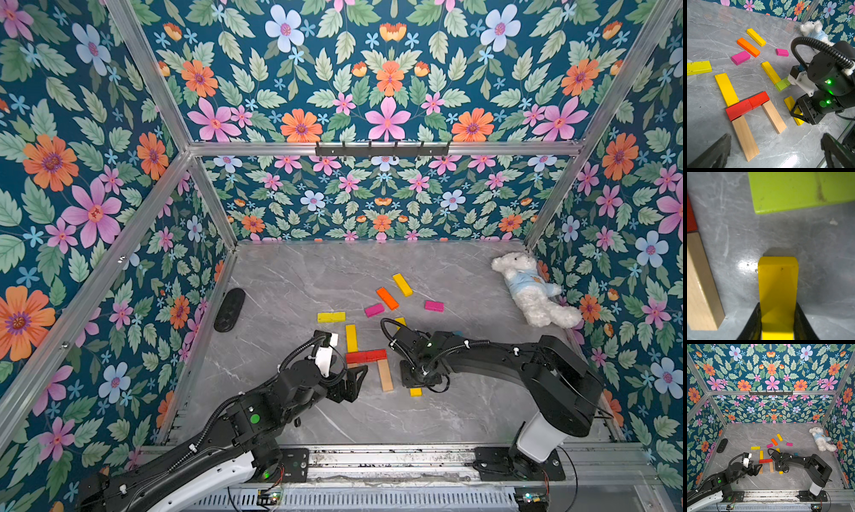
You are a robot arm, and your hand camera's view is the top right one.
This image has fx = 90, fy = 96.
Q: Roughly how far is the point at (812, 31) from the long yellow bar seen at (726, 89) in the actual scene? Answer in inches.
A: 22.2
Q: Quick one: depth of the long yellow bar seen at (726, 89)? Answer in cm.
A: 26.2
